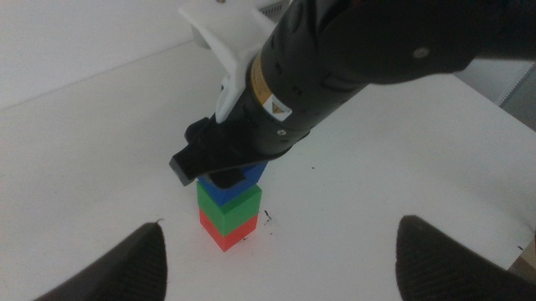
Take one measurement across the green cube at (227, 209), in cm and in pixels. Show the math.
True span ≈ 6.7 cm
Opposite edges: (200, 208), (258, 211)
Span in pixels = √((258 - 200)² + (211 - 208)²) = 58 px
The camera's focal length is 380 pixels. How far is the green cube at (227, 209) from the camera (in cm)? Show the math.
Distance = focal length × true span / span in pixels = 380 × 6.7 / 58 = 43.9 cm
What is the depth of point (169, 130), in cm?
58.7
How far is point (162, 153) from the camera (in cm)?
55.9
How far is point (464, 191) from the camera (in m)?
0.564
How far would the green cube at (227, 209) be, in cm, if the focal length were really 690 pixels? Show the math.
Distance = focal length × true span / span in pixels = 690 × 6.7 / 58 = 79.7 cm
